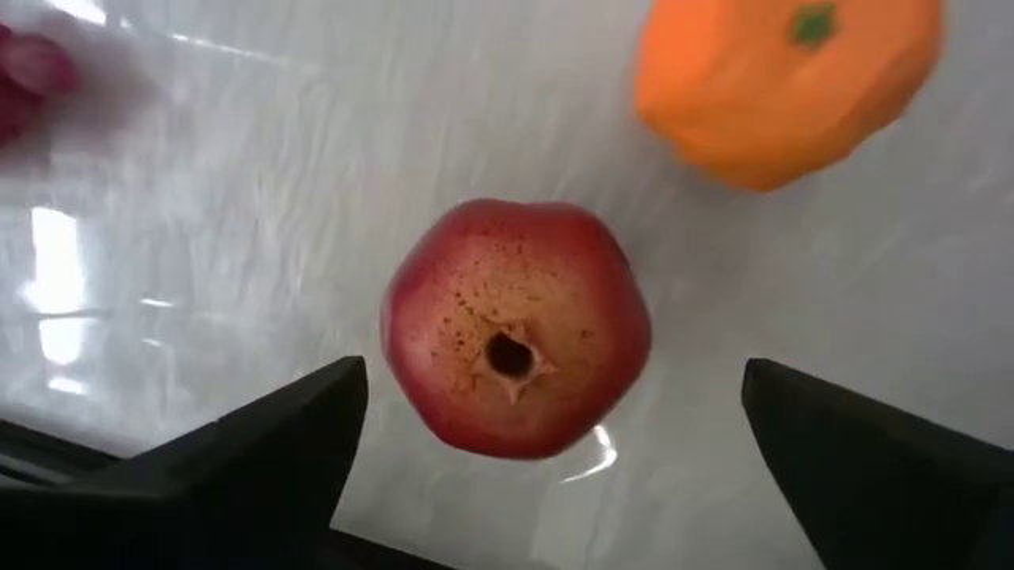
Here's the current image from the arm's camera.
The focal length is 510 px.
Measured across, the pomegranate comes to 68 mm.
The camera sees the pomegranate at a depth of 119 mm.
